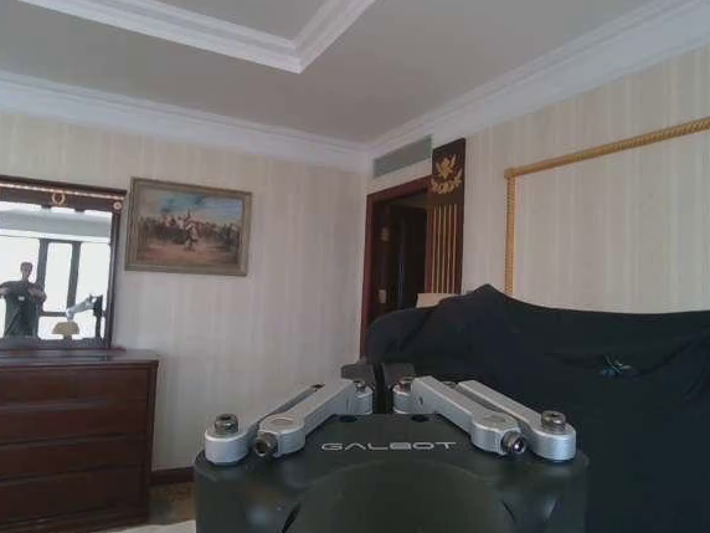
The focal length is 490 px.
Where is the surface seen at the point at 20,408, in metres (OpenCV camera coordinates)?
(-1.647, 0.697, 2.371)

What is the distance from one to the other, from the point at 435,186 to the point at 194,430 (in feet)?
7.29

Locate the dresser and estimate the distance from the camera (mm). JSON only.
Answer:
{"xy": [49, 454], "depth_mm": 2423}

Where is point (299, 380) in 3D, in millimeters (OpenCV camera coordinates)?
(-395, 812, 3487)

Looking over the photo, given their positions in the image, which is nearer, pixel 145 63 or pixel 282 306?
pixel 145 63

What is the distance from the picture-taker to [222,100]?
3031 mm

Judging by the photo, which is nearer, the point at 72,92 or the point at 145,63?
the point at 145,63

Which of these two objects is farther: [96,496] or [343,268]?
[343,268]

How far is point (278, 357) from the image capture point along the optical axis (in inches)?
138.12

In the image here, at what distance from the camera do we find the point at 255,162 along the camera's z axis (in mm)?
3455

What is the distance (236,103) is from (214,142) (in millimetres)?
370

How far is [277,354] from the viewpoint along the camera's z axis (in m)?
3.51

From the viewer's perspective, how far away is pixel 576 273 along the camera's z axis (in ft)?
7.10

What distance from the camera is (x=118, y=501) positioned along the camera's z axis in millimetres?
2575

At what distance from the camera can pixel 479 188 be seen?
2744 millimetres

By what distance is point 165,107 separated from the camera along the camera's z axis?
312.3 centimetres

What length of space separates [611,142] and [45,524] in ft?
10.46

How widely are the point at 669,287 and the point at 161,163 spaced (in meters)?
2.86
